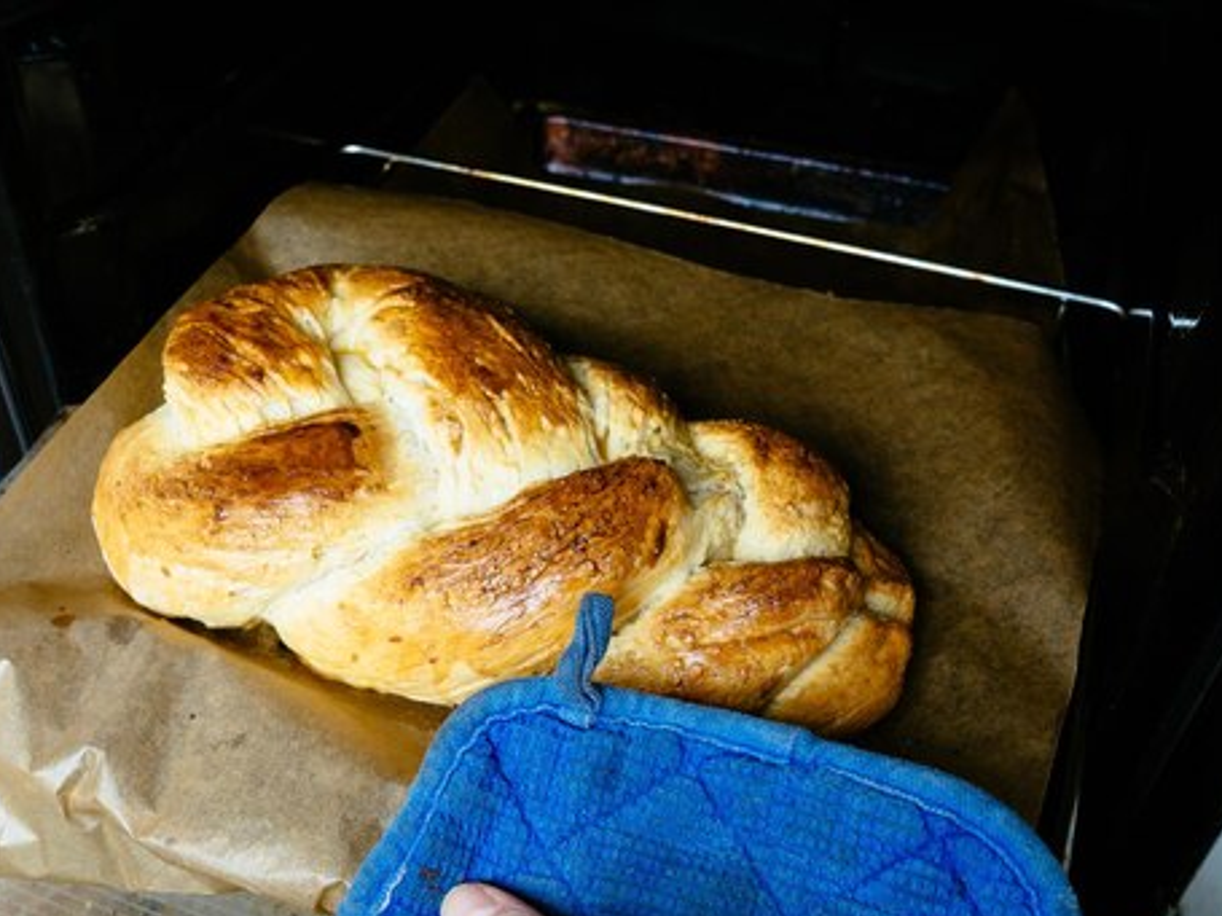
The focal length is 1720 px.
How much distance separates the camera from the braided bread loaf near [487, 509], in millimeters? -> The depth is 626 millimeters.
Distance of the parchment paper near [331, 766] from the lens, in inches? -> Around 23.9 inches.
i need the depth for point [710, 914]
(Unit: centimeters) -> Somewhere near 55.1 centimeters.
